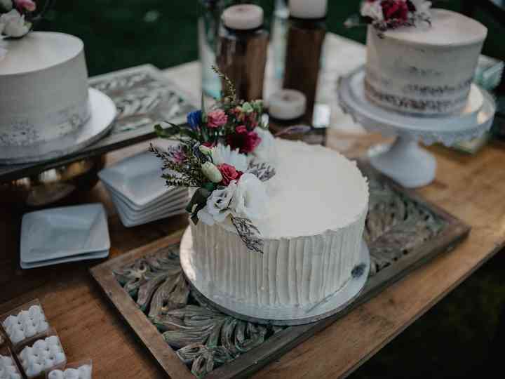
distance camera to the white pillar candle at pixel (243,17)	139.1 cm
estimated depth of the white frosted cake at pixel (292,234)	105.7 cm
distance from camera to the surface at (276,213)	109.4 cm
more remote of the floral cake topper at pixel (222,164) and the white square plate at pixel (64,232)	the white square plate
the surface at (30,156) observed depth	121.0 cm
